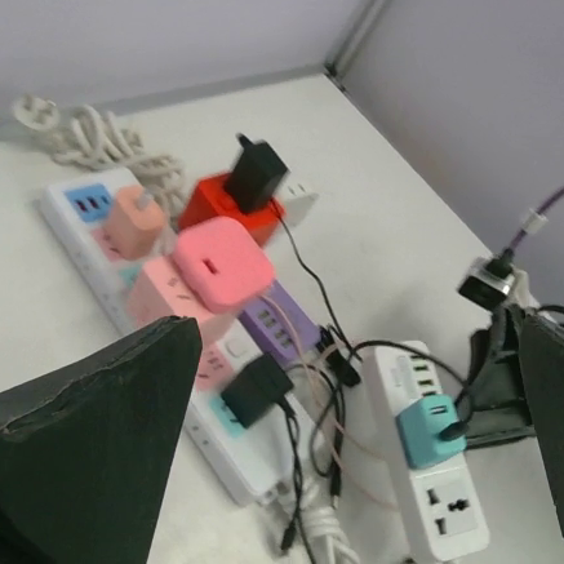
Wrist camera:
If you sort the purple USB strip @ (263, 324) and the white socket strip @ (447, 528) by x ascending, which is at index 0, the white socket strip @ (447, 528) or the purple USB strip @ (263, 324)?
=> The purple USB strip.
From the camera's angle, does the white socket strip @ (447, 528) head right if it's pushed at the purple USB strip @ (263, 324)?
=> No.
